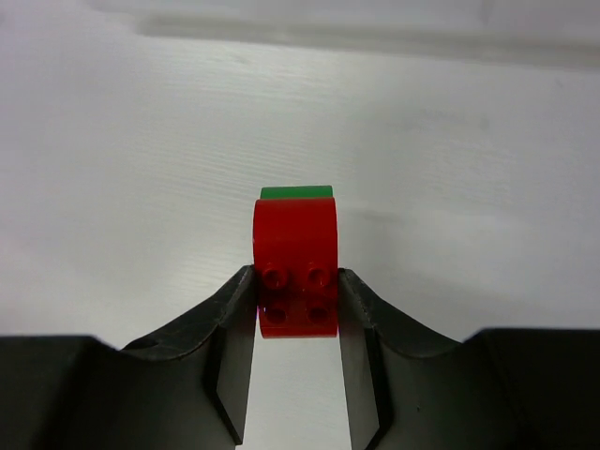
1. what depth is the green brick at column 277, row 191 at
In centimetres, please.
Close to 15.8cm.
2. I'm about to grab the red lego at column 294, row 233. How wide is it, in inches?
My estimate is 1.2in.
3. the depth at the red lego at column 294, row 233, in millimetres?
Roughly 137mm.
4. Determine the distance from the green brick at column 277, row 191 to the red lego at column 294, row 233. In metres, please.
Close to 0.028m.
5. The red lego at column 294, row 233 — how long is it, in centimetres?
5.6cm or so.
